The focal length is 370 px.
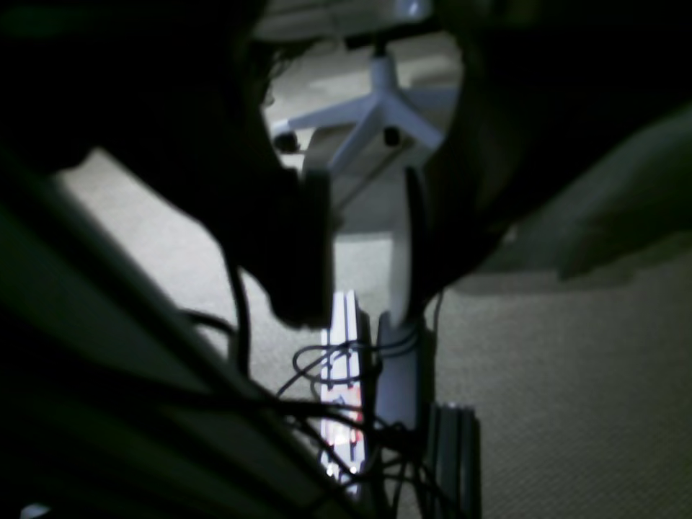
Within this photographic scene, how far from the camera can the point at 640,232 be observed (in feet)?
2.332

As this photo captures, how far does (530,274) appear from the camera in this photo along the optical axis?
69.7cm

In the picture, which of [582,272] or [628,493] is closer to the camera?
[628,493]

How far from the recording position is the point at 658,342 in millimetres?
574

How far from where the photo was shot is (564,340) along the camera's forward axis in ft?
1.982

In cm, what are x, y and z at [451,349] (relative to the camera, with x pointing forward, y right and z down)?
(62.9, 18.1, 15.7)

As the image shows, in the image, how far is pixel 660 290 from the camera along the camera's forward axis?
2.059 ft

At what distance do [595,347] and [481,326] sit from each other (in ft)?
0.530

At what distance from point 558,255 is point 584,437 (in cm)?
33.0

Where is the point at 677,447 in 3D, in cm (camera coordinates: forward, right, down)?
(48.1, 42.3, 24.1)

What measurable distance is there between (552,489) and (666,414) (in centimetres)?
19.0

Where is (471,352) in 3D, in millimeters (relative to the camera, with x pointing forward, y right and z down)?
(620, 211, 158)

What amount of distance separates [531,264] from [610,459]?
1.090ft

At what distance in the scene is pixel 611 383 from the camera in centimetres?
55.0

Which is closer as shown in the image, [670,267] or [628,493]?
[628,493]

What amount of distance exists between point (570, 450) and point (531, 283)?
0.911 feet

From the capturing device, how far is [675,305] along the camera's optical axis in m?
0.606

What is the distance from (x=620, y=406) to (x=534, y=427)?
12.1cm

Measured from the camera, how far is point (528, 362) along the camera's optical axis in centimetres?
59.2

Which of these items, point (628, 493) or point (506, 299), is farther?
point (506, 299)

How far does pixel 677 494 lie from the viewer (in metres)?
0.450
